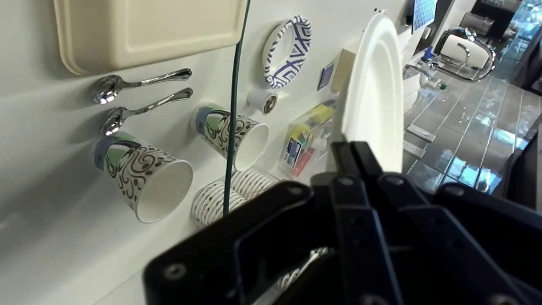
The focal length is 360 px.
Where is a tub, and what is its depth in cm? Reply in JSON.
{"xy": [151, 3], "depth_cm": 34.3}
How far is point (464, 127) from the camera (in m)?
1.662
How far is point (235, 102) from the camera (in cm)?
51.9
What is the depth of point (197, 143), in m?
0.637
